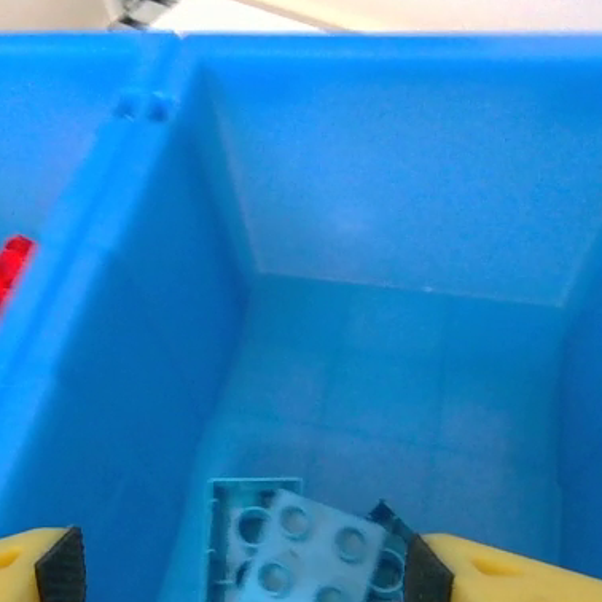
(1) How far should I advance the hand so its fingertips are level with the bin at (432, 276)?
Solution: About 16.1 centimetres, forward only.
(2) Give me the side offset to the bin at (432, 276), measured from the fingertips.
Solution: Close to 7.4 centimetres right.
